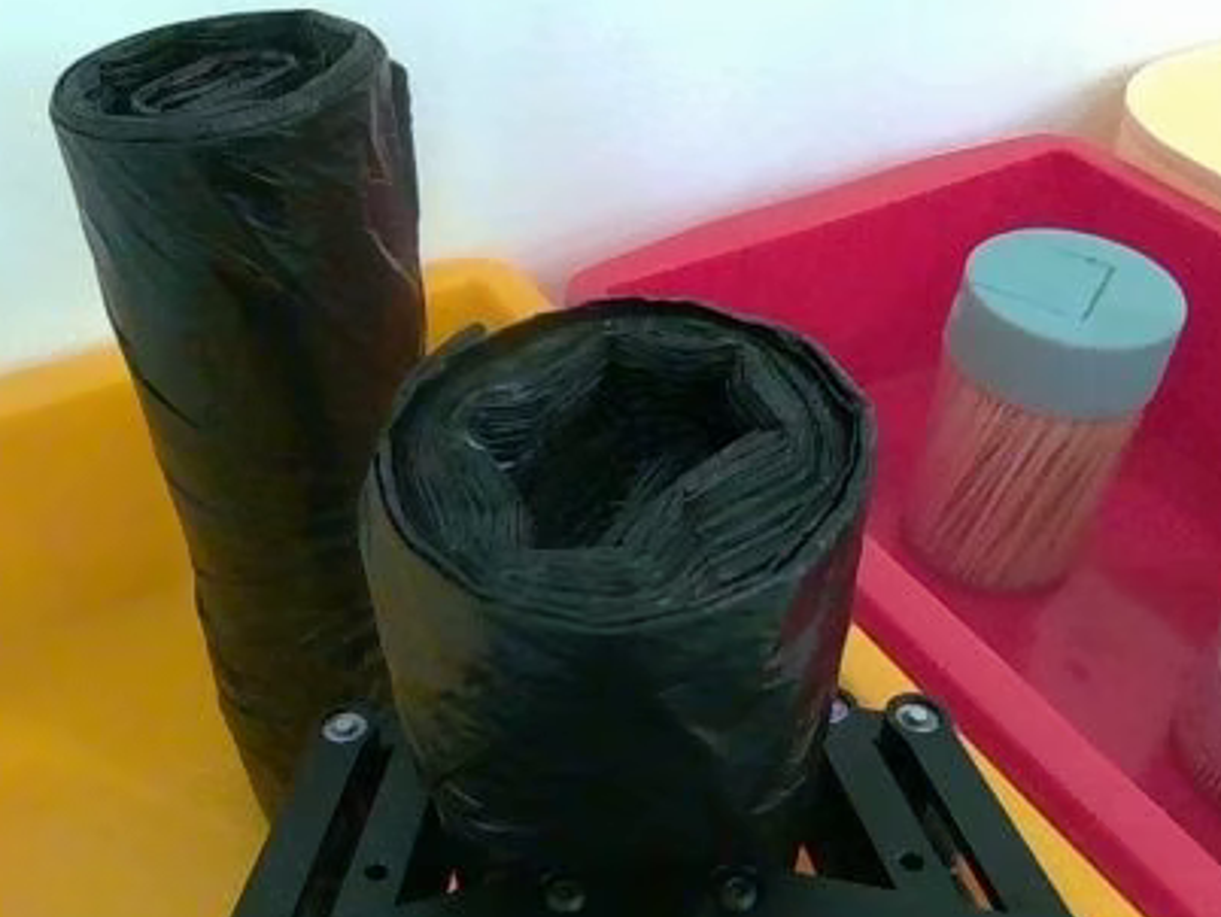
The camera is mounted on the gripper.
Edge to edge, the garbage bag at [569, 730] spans 4.6 cm.
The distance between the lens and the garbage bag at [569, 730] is 11.3 cm.
